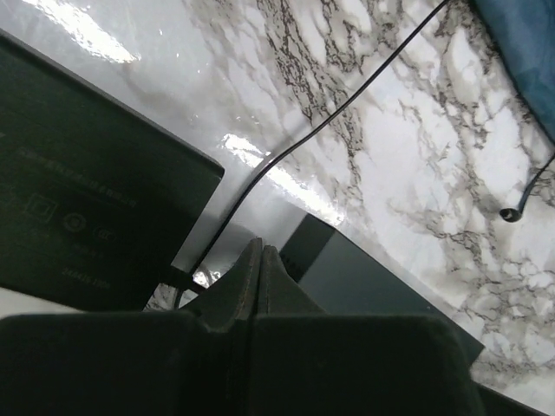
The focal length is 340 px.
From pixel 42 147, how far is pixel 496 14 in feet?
0.648

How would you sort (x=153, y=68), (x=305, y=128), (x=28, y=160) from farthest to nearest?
(x=305, y=128) > (x=153, y=68) > (x=28, y=160)

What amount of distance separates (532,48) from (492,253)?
130 millimetres

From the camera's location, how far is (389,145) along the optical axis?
0.560 feet

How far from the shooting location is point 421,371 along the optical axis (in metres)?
0.030

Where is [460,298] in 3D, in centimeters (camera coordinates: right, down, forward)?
(12.6, 6.0, 23.5)

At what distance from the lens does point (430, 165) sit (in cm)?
18.6

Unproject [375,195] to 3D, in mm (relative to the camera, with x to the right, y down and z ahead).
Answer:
(50, -9, 176)

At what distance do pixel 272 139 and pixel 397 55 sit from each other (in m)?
0.073

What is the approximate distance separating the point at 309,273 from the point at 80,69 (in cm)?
11.0

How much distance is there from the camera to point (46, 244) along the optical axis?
88 mm

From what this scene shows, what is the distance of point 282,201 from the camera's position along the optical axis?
15.5 cm

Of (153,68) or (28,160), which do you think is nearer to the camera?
(28,160)

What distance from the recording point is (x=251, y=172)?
14.5cm

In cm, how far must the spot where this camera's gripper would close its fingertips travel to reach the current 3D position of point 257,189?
2.9

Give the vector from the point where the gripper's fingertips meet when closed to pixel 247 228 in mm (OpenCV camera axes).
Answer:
(-8, -12, 2)

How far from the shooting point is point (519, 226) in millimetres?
239

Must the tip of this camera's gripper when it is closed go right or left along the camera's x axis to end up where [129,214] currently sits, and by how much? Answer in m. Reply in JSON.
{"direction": "left", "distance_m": 0.036}

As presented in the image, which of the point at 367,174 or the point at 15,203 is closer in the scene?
the point at 15,203

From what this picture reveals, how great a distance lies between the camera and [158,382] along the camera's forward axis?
1.26 inches

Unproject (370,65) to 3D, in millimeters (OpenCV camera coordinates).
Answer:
(41, -67, 153)

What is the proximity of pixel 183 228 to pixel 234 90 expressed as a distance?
6.1 centimetres

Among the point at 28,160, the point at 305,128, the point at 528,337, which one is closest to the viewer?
the point at 28,160

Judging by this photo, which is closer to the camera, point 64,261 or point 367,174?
point 64,261

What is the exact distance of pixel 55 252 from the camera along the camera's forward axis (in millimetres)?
90

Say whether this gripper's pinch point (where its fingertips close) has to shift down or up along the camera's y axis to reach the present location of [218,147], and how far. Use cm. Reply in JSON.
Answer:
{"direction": "up", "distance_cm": 4.4}

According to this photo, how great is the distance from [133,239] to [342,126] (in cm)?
10.3
